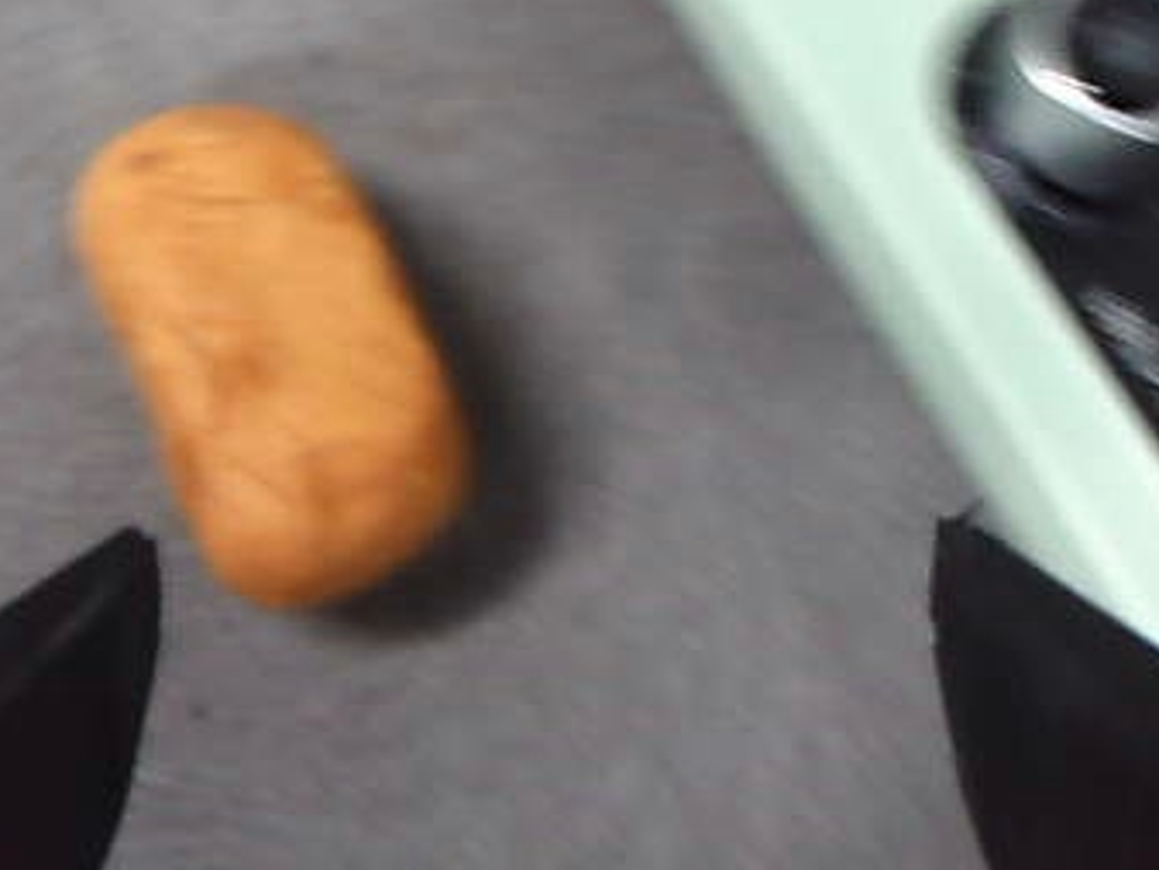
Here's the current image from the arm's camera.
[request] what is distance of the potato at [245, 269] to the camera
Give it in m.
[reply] 0.253 metres
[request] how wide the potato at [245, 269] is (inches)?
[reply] 1.8 inches
